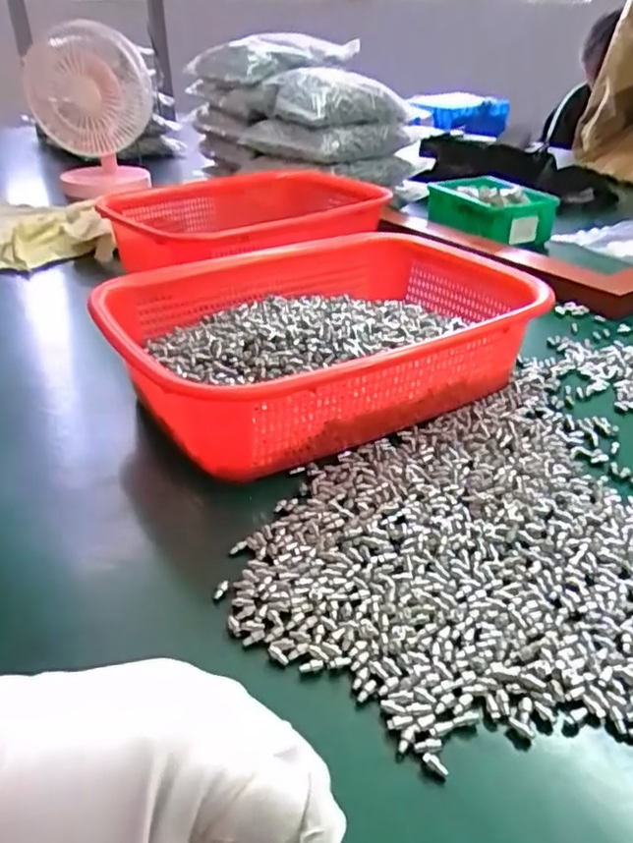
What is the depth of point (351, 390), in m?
0.413
